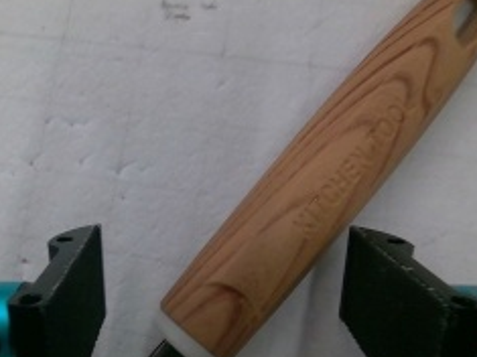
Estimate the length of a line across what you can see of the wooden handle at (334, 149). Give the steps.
Physical span ~ 2.1 cm
Opposite edges: (306, 126), (378, 186)
Span in pixels = sqrt((378 - 306)**2 + (186 - 126)**2) = 94 px
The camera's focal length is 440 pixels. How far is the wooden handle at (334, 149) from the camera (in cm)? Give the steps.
Distance = focal length * physical span / span in pixels = 440 * 2.1 / 94 = 9.8 cm
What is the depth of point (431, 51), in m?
0.098
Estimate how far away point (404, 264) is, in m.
0.075
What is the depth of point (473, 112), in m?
0.112
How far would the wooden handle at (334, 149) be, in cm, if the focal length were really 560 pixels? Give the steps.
Distance = focal length * physical span / span in pixels = 560 * 2.1 / 94 = 12.5 cm
